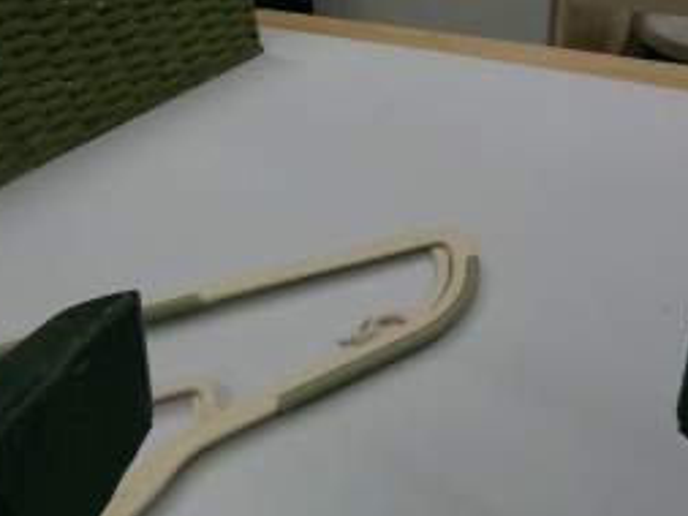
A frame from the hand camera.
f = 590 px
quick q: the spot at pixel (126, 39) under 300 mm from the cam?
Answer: nope
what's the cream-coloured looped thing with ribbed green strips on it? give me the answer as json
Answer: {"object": "clothes hanger"}
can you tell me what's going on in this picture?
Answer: a beige clothes hanger with green ribbed grips lies on a white tabletop, with a woven green basket behind it and dark gripper fingers at the edges.
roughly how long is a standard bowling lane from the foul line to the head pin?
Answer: it's about 60 feet, or a bit over 18 metres.
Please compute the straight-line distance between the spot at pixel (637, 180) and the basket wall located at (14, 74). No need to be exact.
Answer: 401 mm
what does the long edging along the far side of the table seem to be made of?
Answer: light wood
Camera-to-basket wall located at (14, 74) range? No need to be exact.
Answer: 404 mm
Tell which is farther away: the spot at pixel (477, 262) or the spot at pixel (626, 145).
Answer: the spot at pixel (626, 145)
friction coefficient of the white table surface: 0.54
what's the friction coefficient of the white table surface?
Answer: 0.54
